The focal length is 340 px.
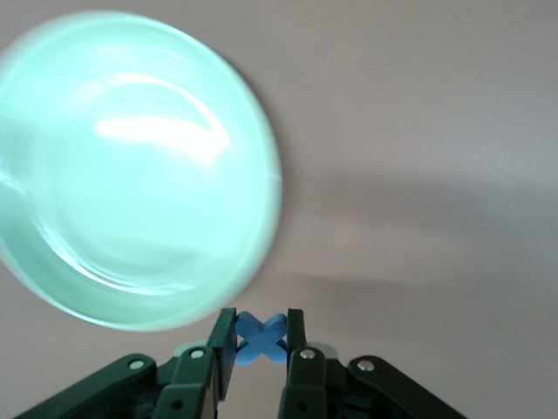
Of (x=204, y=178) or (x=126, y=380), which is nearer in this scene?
(x=126, y=380)

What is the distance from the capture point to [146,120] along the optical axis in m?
0.22

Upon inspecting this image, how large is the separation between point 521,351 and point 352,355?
0.389ft

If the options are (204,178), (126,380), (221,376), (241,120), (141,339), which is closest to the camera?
(126,380)

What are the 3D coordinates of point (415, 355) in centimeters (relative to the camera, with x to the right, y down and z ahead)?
(9.7, 10.3, 24.3)

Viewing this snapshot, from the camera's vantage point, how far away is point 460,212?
0.22 metres

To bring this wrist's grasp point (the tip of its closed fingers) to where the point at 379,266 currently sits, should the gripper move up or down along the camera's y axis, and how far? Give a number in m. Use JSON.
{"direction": "up", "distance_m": 0.025}

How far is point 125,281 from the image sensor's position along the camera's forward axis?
0.786 ft

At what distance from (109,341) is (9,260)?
0.296 feet

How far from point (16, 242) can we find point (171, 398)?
8.46 inches

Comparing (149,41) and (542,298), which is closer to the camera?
(149,41)

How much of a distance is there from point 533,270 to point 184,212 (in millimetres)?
241

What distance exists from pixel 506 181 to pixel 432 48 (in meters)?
0.10

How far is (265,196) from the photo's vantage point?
0.21 meters

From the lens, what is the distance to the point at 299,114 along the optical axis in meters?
0.22

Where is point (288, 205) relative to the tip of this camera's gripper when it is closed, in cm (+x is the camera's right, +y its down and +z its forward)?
(1.5, -6.7, 6.8)

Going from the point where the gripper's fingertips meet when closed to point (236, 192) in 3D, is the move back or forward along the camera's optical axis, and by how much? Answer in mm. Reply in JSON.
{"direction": "forward", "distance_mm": 55}

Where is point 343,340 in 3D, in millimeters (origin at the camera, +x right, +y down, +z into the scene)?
(44, 92, 245)

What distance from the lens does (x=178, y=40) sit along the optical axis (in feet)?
0.65

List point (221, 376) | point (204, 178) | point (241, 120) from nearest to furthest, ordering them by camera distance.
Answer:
point (221, 376) → point (241, 120) → point (204, 178)

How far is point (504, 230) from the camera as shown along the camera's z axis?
22.4 centimetres

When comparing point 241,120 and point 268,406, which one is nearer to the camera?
point 241,120

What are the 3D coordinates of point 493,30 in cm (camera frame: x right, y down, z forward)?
(13.0, -11.2, 20.6)

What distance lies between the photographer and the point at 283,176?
22.9 cm

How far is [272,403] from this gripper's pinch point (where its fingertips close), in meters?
0.12

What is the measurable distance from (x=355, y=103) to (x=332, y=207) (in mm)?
69

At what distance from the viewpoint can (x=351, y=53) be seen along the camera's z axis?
0.700 ft
